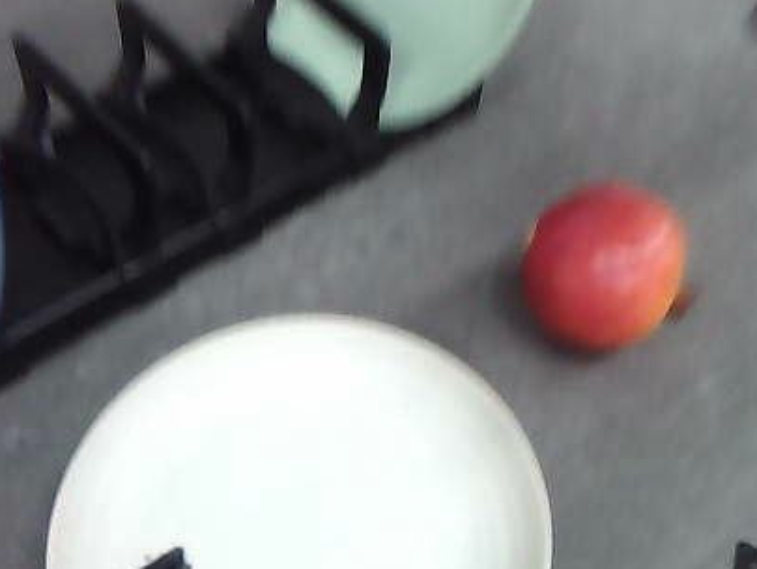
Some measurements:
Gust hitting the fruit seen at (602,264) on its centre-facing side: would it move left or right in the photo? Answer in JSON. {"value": "right"}
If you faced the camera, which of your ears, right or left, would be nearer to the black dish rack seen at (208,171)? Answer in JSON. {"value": "right"}
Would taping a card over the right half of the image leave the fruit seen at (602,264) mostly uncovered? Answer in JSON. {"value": "no"}
